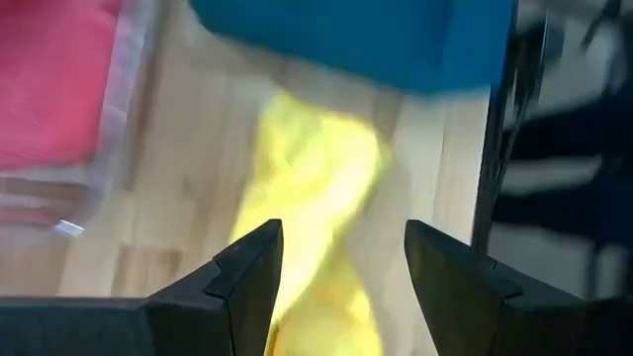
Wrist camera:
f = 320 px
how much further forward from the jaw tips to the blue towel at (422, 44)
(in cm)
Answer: 25.9 cm
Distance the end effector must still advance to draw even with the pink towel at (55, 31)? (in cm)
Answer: 15.5 cm
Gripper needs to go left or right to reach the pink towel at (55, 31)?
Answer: Left
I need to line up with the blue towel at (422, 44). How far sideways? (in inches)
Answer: Right by 3.8 in
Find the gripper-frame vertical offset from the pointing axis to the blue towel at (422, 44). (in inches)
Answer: Up by 2.9 in
